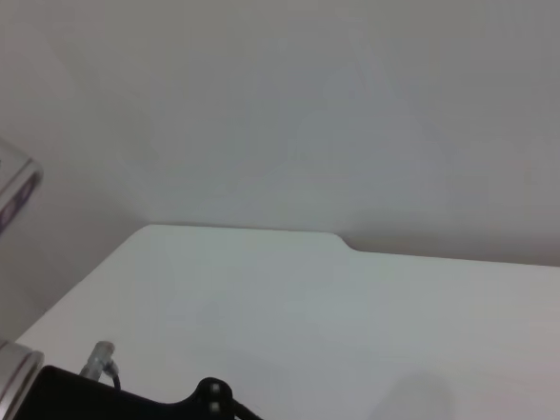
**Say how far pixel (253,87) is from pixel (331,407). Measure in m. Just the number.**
0.260

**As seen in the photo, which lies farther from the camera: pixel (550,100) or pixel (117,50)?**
pixel (117,50)

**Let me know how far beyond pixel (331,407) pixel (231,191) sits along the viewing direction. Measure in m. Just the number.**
0.210

